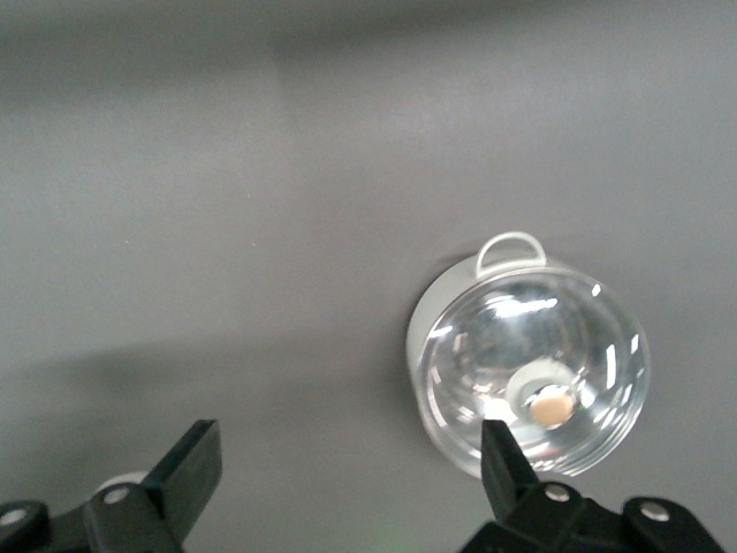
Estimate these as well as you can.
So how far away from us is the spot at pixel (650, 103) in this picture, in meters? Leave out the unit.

0.532

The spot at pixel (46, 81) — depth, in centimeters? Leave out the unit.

53.4

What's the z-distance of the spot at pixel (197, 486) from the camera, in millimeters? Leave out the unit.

133

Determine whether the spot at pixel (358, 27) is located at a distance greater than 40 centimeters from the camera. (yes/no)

Yes

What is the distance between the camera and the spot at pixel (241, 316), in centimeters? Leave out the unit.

58.9

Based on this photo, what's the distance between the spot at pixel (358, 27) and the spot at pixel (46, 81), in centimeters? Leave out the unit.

38.2

